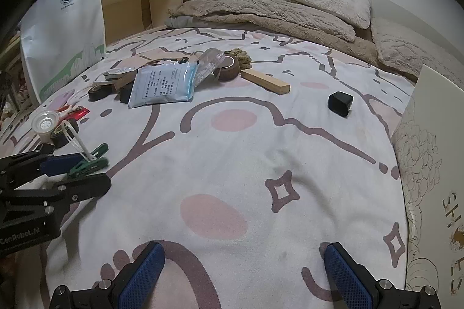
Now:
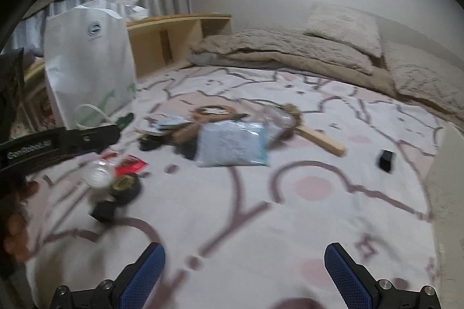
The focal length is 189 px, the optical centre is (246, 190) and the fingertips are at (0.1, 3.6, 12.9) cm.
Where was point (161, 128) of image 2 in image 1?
[108, 78]
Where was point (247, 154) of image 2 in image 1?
[172, 91]
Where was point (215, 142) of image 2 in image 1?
[145, 83]
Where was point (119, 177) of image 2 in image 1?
[59, 123]
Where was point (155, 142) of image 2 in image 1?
[103, 93]
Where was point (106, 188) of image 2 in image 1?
[49, 134]
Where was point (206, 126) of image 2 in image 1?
[142, 70]
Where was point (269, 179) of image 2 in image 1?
[186, 112]
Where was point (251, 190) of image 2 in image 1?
[164, 123]
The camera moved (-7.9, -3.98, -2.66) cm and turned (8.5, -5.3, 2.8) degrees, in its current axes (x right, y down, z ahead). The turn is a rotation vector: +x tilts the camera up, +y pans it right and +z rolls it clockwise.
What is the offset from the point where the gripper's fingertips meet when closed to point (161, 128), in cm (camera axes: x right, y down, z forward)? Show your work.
In image 1: (108, 78)
Lens distortion: too large to triangulate
Depth ≈ 29.4 cm
Right of the camera ≈ -14.7 cm
Down from the camera ≈ -10.8 cm
Offset = (right, down, depth) − fingertips = (-14.7, -10.8, 29.4) − (0.1, 3.6, 12.9) = (-14.8, -14.4, 16.5) cm
Between the fingers? no
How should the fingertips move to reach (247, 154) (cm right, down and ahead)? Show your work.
In image 1: (172, 91)
Lens distortion: too large to triangulate
Depth ≈ 25.2 cm
Right of the camera = (x − centre x) × depth ÷ focal length = (247 − 246) × 25.2 ÷ 189 = 0.1 cm
Down from the camera = (y − centre y) × depth ÷ focal length = (154 − 190) × 25.2 ÷ 189 = -4.8 cm
Offset = (right, down, depth) − fingertips = (0.1, -4.8, 25.2) − (0.1, 3.6, 12.9) = (0.0, -8.4, 12.3) cm
Between the fingers? no
